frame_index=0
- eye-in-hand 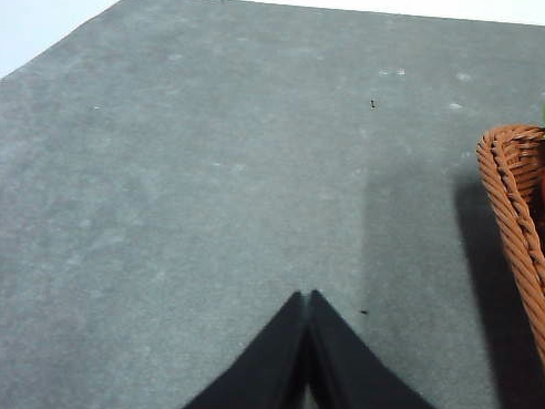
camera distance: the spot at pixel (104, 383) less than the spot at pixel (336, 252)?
Yes

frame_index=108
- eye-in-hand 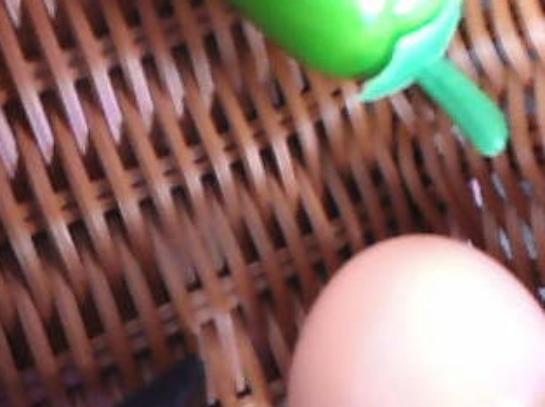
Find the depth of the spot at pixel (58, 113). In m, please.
0.131 m

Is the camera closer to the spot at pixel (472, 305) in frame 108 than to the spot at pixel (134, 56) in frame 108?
Yes

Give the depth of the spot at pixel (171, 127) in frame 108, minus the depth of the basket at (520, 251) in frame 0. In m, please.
-0.082 m

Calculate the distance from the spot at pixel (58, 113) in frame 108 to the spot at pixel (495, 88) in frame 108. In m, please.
0.069 m

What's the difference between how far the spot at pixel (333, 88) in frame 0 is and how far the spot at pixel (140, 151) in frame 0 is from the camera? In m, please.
0.095 m

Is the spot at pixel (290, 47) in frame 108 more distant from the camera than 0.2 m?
No

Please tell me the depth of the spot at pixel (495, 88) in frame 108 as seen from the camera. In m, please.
0.123 m

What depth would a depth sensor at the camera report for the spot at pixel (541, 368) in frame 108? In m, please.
0.102 m

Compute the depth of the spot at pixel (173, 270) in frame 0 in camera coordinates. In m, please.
0.296 m

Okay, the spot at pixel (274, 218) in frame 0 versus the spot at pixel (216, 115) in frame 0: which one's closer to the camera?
The spot at pixel (274, 218) in frame 0

